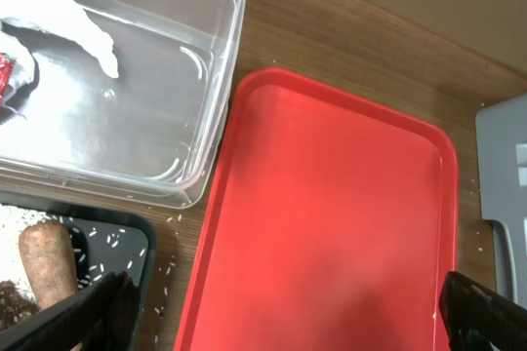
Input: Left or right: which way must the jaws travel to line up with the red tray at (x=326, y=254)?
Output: Right
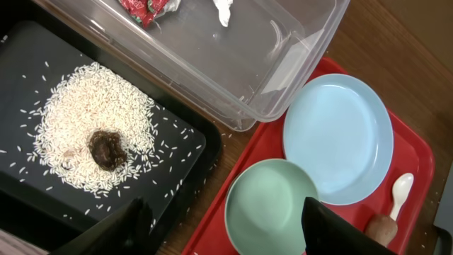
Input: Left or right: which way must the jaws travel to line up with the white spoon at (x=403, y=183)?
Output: Right
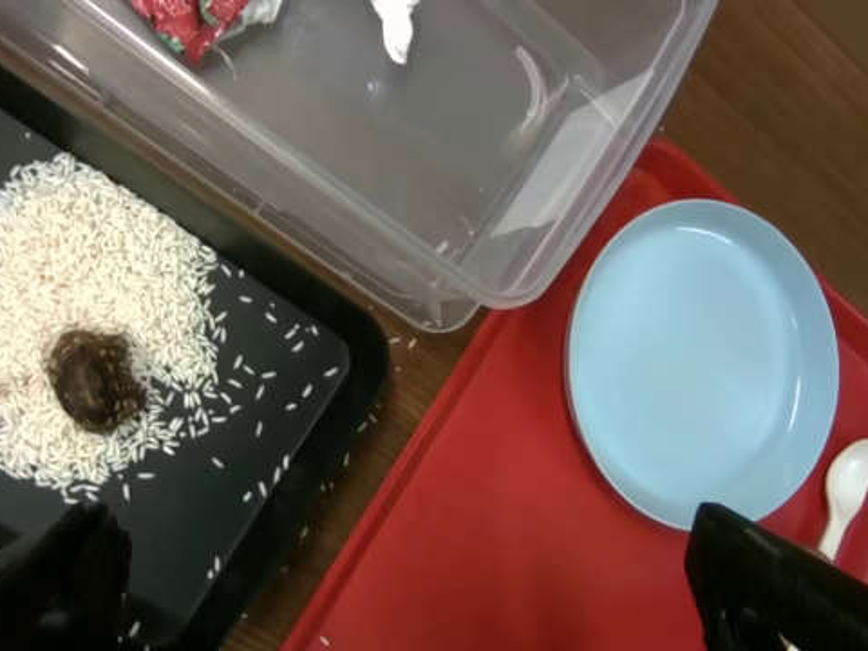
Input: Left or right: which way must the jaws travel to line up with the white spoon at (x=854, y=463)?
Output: Right
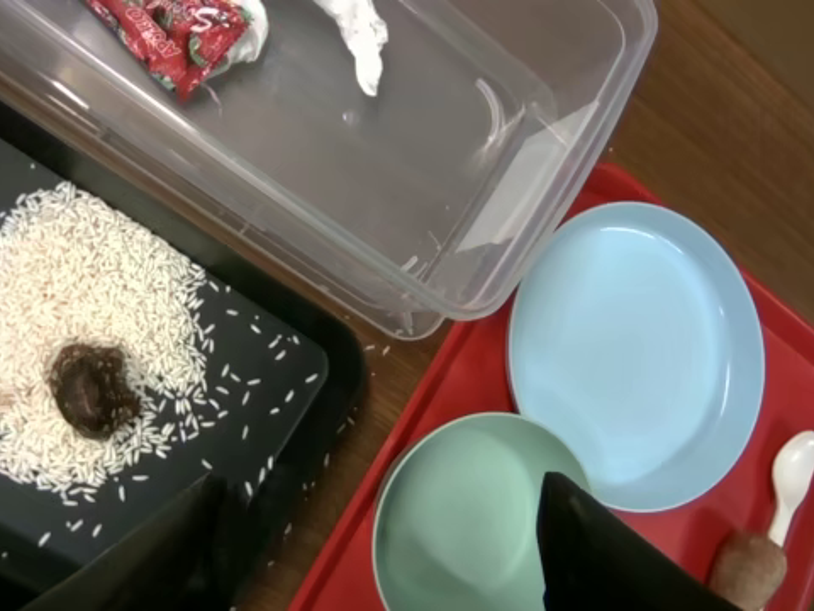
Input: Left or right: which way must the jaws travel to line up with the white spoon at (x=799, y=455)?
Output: Right
